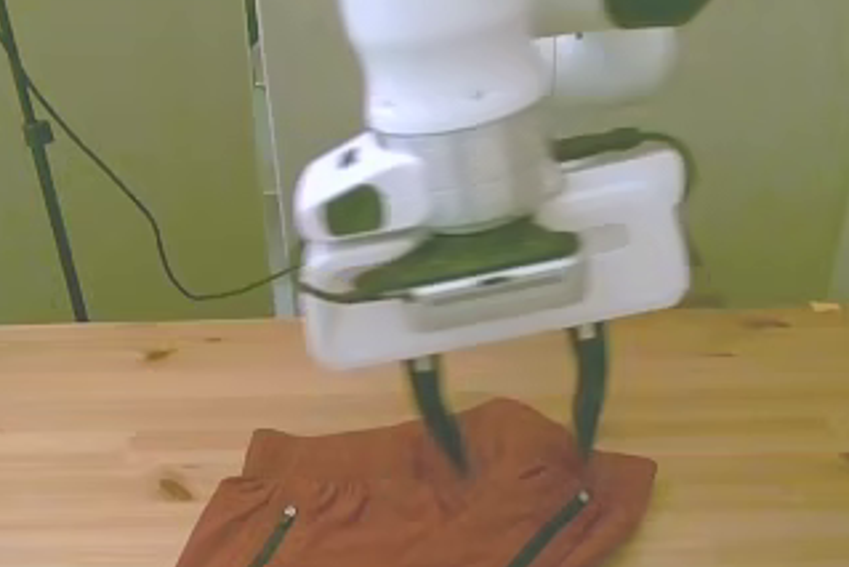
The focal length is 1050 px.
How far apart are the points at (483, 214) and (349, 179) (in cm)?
6.5
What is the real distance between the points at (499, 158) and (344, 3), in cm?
9.6
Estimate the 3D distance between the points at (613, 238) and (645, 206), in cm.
2.2
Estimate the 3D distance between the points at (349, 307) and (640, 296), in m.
0.15
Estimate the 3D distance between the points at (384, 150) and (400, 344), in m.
0.11
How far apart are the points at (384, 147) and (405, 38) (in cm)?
5.3
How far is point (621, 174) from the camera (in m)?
0.51
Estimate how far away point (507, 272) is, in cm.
53.5
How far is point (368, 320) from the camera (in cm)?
54.8
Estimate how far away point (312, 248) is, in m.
0.52
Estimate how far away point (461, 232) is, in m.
0.51
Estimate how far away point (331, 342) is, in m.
0.56
